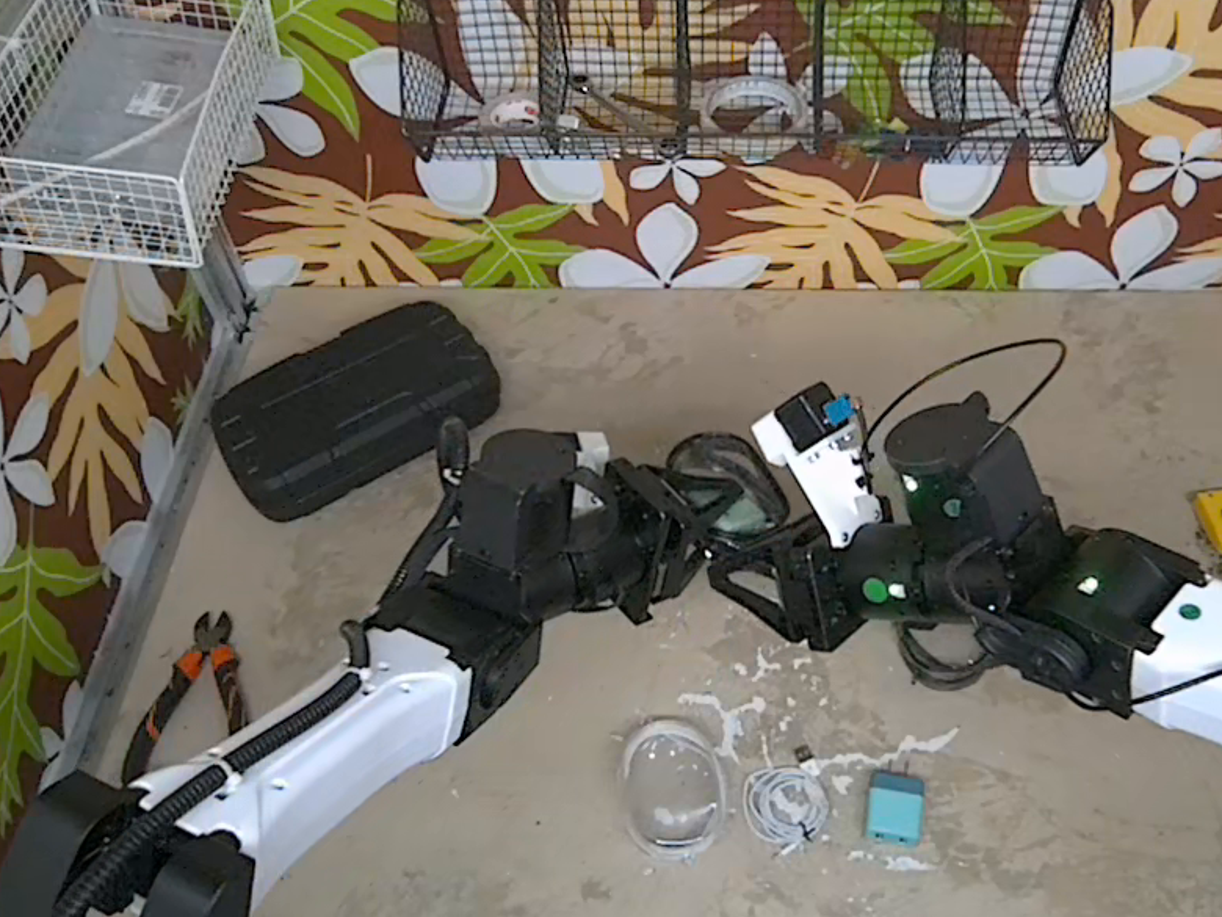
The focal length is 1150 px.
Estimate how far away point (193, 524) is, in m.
1.060
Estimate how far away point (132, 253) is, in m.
0.820
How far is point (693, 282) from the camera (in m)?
1.269
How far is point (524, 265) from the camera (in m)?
1.250
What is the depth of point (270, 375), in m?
1.096
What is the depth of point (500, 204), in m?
1.178
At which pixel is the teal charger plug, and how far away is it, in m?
(896, 806), 0.873 m
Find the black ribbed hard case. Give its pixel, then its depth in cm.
(415, 373), 109.8 cm
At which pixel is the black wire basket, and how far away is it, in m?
(555, 35), 0.985 m
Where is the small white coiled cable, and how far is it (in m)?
(790, 806), 0.891 m
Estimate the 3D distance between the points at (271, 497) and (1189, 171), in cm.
93.7
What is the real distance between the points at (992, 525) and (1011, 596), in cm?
4.1
